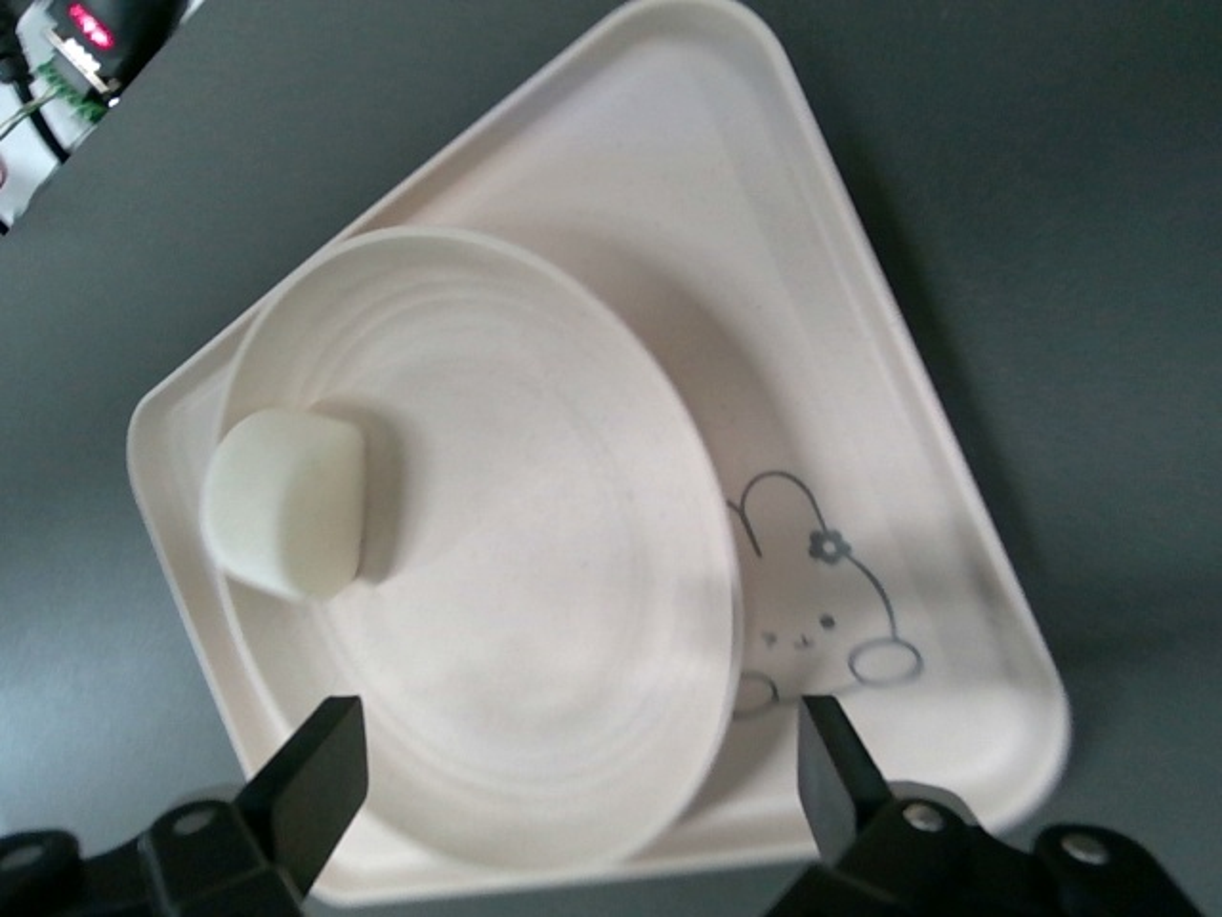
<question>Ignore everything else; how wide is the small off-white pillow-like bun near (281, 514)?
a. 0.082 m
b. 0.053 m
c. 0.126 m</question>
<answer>b</answer>
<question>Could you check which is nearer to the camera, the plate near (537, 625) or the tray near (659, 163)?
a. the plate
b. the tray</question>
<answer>b</answer>
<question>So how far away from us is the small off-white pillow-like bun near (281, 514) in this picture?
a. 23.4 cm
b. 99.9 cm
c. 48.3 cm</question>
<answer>a</answer>
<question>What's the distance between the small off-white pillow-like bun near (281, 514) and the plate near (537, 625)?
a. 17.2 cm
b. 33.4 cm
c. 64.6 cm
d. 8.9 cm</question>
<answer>d</answer>
